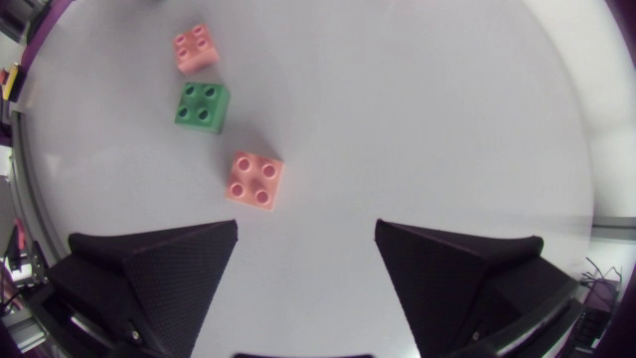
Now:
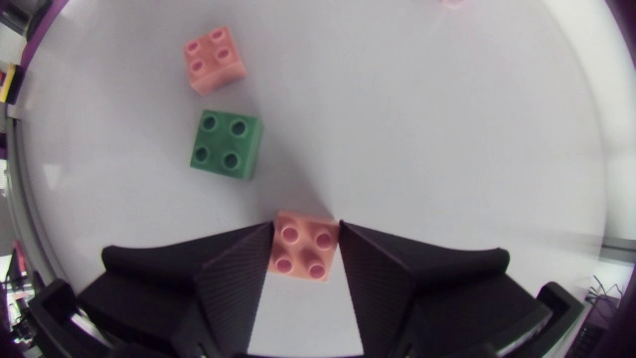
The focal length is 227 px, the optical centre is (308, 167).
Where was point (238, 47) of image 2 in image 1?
[213, 38]
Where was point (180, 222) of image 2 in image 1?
[165, 172]
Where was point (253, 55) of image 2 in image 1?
[225, 44]
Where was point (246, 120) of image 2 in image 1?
[216, 86]
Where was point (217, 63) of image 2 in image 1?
[197, 50]
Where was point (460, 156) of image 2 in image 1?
[398, 114]
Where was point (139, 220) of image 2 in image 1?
[132, 175]
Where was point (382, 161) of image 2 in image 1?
[322, 116]
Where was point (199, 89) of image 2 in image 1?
[184, 70]
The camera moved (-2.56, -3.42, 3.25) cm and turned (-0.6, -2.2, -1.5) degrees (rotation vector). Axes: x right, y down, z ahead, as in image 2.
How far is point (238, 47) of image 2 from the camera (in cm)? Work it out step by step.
Match in image 1: (213, 38)
Lens distortion: too large to triangulate
Depth ≈ 12.8 cm
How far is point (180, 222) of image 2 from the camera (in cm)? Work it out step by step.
Match in image 1: (165, 172)
Lens distortion: too large to triangulate
Depth ≈ 12.0 cm
